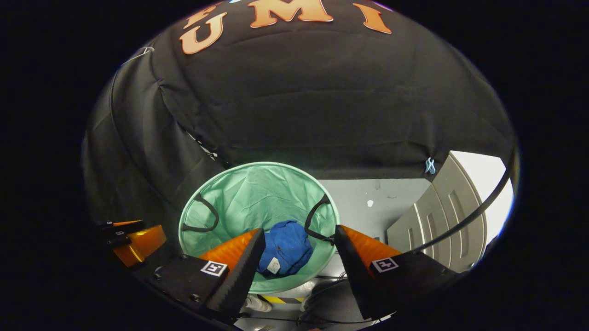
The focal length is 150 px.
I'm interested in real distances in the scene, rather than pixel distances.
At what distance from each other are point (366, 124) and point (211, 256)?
81.5cm

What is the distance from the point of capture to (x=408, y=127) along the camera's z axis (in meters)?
0.62

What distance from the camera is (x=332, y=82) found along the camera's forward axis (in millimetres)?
544

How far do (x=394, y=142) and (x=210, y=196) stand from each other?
0.95 m

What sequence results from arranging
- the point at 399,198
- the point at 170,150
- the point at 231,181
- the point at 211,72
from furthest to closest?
the point at 399,198
the point at 170,150
the point at 211,72
the point at 231,181

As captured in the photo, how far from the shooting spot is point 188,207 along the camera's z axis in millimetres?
305

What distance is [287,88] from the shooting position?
1.945 ft

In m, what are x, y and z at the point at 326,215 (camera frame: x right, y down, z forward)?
(0.074, 0.126, 0.328)

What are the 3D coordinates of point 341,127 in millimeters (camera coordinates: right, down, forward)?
(242, -251, 715)

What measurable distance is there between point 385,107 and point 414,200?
2.416 ft

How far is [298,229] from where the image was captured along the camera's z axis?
0.57 meters

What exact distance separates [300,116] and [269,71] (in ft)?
1.00

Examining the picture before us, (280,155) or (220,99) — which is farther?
(280,155)

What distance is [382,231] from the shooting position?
71.0 centimetres

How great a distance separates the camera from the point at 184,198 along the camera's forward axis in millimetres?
754

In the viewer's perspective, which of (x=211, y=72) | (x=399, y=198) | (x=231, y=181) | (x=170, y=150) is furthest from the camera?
(x=399, y=198)

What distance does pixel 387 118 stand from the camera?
622mm

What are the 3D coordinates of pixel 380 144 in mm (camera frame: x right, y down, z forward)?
(499, -167, 746)

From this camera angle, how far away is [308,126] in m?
0.74

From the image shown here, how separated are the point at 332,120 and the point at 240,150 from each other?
2.051 feet

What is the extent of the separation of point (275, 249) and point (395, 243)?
59.9 cm

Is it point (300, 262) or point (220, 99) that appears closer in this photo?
point (300, 262)
